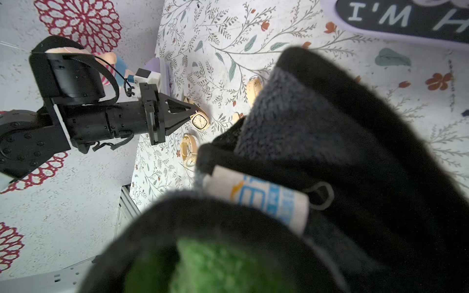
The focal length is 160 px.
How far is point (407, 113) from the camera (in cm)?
17.3
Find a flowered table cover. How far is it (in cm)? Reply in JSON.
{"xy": [223, 40], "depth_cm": 33.9}
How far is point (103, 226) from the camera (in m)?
0.65
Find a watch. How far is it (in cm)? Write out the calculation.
Position in the image: (188, 143)
Endpoints: (187, 133), (191, 166)
Apparent size = sqrt((191 - 187)^2 + (166 - 133)^2) = 33 px
Actual size: about 7.3 cm
Distance = focal length * actual size / apparent size = 160 * 7.3 / 33 = 35.4 cm
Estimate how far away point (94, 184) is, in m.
0.58
